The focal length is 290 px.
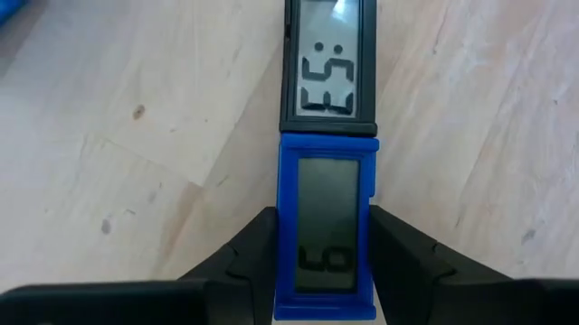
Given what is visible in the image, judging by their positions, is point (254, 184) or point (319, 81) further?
point (254, 184)

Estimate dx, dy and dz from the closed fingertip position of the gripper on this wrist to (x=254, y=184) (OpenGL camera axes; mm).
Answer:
(-26, 11, -12)

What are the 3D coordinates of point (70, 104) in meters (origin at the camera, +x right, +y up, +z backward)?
(-0.094, 0.026, -0.122)

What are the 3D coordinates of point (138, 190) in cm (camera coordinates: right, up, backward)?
(-6.4, -1.1, -12.2)

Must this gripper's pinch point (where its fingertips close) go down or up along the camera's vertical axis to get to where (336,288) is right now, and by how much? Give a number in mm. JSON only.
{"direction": "down", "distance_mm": 22}

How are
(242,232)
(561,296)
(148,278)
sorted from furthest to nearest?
(148,278) → (242,232) → (561,296)

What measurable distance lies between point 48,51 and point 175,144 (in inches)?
2.67

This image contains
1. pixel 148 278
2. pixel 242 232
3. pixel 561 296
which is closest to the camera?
pixel 561 296

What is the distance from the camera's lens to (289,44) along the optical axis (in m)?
0.101

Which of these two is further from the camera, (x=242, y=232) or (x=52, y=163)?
(x=52, y=163)

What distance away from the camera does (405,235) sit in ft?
0.260

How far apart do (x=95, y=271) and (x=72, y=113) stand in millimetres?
67

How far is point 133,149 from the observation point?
0.400 feet

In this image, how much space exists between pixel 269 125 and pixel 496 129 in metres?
0.095

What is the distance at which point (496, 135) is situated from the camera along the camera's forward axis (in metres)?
0.121

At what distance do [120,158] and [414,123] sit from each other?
0.405 feet

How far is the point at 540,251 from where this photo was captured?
4.75 inches

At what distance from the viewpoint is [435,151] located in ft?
0.397

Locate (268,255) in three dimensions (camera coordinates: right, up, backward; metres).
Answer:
(-0.006, -0.024, -0.077)

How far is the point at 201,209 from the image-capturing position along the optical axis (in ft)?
0.399

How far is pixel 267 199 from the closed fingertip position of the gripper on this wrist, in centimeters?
2.4

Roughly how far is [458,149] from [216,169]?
0.330 feet

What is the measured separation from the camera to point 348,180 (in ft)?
0.325

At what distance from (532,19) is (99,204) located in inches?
7.75

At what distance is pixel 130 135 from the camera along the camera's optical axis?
122 millimetres

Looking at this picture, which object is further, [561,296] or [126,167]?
[126,167]

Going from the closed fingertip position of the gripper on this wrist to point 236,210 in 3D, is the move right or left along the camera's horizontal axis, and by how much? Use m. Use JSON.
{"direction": "left", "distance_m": 0.033}
